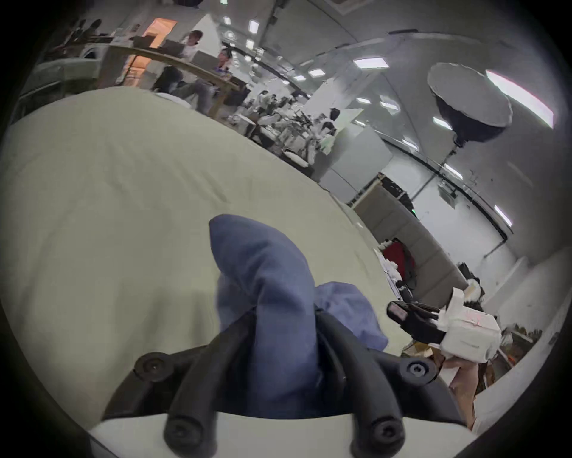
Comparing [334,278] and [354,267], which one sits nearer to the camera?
[334,278]

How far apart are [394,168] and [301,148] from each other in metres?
5.72

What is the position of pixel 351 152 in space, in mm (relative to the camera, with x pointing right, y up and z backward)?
(1298, 1530, -2994)

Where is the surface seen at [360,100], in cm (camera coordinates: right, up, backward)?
(375.4, 657.7, -652.3)

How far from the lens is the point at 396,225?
1102 mm

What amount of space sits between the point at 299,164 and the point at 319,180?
2.163 feet

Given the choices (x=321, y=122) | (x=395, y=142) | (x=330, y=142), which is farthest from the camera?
(x=395, y=142)

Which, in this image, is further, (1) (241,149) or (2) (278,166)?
(2) (278,166)

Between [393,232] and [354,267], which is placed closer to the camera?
[354,267]

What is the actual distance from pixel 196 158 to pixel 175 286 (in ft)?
1.15

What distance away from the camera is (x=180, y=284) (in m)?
0.16

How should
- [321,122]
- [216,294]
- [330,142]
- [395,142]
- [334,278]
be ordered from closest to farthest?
[216,294]
[334,278]
[321,122]
[330,142]
[395,142]

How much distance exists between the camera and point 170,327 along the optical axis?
0.12 metres

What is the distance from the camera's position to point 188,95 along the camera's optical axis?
61.05 inches

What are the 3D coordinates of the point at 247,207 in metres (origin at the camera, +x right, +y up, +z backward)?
(-0.088, 0.051, -0.373)

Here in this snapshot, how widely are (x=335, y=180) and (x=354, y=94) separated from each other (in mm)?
4116

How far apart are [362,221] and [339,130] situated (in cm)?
291.6

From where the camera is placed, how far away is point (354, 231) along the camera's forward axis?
91.5 centimetres

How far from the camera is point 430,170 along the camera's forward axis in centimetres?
515.4

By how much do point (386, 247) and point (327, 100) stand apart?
5.81m

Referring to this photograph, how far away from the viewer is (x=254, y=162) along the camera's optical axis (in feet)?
2.13

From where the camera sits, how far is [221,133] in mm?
681

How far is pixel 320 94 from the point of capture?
448.2 centimetres
